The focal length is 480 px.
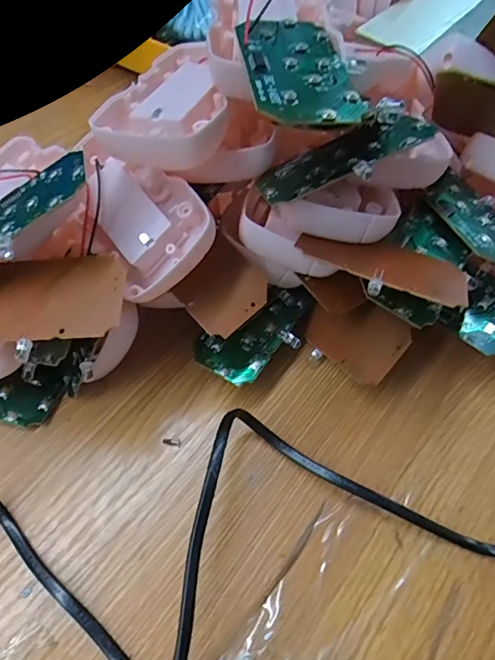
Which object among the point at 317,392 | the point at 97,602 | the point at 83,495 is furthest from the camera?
the point at 317,392

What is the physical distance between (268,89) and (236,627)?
0.205 m

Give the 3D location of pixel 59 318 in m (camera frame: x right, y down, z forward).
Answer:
(-0.075, -0.005, 0.189)

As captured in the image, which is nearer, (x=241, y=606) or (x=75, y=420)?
(x=241, y=606)

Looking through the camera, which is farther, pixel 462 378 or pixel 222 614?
pixel 462 378

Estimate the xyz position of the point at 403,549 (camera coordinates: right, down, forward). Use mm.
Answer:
(69, 96, 209)

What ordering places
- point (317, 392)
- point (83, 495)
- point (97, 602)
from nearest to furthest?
point (97, 602) → point (83, 495) → point (317, 392)

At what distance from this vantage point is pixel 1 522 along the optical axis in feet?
0.677

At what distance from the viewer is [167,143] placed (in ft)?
0.603

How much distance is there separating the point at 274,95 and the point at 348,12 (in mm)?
319

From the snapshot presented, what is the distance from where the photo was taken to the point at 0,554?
202 millimetres

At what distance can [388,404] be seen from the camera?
248 millimetres

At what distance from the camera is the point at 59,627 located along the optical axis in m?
0.189

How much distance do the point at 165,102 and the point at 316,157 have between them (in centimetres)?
6.8

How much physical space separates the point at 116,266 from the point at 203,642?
6.05 inches

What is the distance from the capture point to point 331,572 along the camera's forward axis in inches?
7.96

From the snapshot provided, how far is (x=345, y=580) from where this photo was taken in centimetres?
20.1

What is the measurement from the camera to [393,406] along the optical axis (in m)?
0.248

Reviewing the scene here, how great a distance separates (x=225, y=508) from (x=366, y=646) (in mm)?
78

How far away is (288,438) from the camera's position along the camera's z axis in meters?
0.237

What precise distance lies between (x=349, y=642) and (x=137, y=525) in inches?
3.90

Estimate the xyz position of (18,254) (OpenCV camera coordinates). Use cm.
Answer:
(-10.1, -3.3, 20.9)
